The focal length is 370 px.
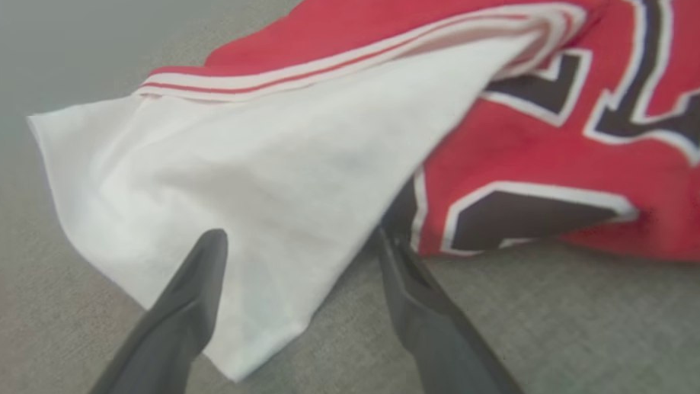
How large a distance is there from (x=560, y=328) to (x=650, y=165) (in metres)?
0.046

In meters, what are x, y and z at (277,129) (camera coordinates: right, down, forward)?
(-0.019, -0.018, 0.097)

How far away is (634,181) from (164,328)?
94mm

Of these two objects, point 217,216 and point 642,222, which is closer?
point 642,222

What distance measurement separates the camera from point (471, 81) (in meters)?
0.086

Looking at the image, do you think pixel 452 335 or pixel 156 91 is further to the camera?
pixel 156 91

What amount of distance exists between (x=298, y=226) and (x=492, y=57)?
2.48 inches

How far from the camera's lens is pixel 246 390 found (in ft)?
0.350

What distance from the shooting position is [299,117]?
0.312 ft

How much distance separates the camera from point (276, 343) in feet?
0.362

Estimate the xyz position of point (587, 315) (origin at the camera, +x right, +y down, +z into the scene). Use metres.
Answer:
(0.060, 0.030, 0.102)

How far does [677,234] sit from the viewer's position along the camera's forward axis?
0.263 ft

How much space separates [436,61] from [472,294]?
0.063 metres

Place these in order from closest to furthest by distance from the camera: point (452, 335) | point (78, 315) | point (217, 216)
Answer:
point (452, 335)
point (217, 216)
point (78, 315)

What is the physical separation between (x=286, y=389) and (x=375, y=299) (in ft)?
0.116

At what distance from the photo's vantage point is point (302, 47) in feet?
0.443

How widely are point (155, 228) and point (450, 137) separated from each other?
3.50 inches

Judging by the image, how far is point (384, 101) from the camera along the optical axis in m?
0.089

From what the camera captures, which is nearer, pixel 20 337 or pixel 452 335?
pixel 452 335

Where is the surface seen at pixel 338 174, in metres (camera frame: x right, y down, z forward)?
(-0.003, -0.006, 0.095)

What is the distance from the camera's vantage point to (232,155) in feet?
0.332

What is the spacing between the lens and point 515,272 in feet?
0.361

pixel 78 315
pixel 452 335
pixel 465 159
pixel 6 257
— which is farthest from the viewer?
pixel 6 257
